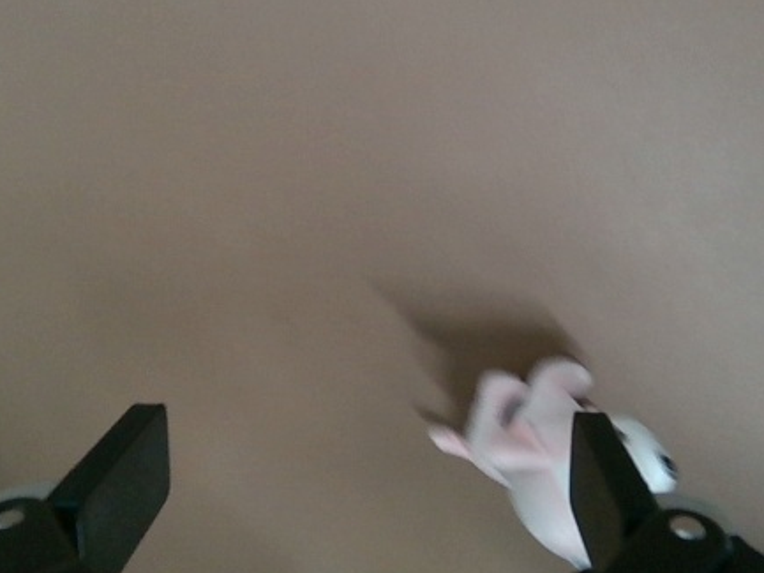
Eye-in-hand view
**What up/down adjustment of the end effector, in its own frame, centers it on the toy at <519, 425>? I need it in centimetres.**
down: 15.0

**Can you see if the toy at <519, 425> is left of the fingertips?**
Nope

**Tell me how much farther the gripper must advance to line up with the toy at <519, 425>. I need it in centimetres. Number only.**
35.6

